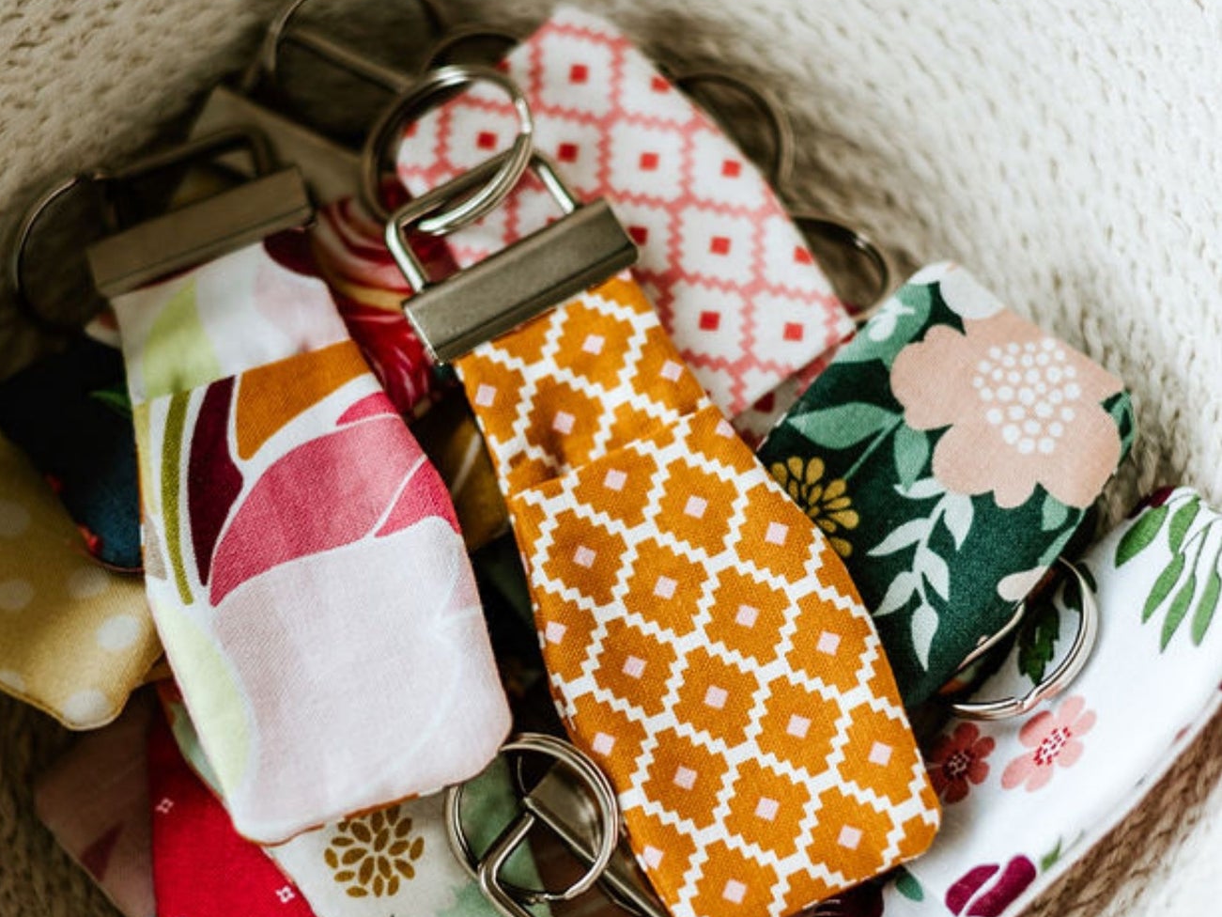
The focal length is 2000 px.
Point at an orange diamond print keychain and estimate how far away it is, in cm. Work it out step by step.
Location: (666, 569)
Endpoints: (422, 80), (828, 894)
Size in pixels = sqrt((828 - 422)^2 + (894 - 80)^2) = 910 px
True size ≈ 13.5 cm
Depth = focal length * true size / size in pixels = 2000 * 13.5 / 910 = 29.7 cm
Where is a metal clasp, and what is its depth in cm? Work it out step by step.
Location: (473, 200)
Endpoints: (410, 88), (538, 314)
Size in pixels = sqrt((538 - 410)^2 + (314 - 88)^2) = 260 px
True size ≈ 4.0 cm
Depth = focal length * true size / size in pixels = 2000 * 4.0 / 260 = 30.8 cm
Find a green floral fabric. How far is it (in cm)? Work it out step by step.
Location: (950, 466)
Endpoints: (904, 698), (986, 290)
Size in pixels = sqrt((986 - 904)^2 + (698 - 290)^2) = 416 px
True size ≈ 6.3 cm
Depth = focal length * true size / size in pixels = 2000 * 6.3 / 416 = 30.3 cm
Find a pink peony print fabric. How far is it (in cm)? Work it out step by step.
Location: (298, 552)
Endpoints: (211, 265), (379, 802)
Size in pixels = sqrt((379 - 211)^2 + (802 - 265)^2) = 563 px
True size ≈ 8.2 cm
Depth = focal length * true size / size in pixels = 2000 * 8.2 / 563 = 29.1 cm
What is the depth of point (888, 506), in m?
0.30
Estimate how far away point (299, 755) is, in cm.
28.4
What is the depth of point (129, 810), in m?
0.32
